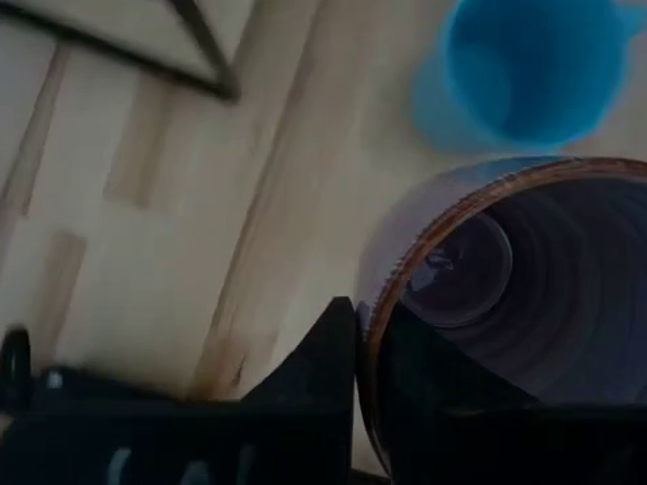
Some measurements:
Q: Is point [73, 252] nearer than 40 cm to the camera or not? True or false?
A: true
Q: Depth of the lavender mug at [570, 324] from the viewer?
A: I'd say 13.6 cm.
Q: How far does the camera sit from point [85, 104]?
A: The camera is 27.2 cm from point [85, 104].
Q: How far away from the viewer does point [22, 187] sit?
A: It's 27.3 cm away.
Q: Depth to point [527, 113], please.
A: Roughly 25.6 cm from the viewpoint.
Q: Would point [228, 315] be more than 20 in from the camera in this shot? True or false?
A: false
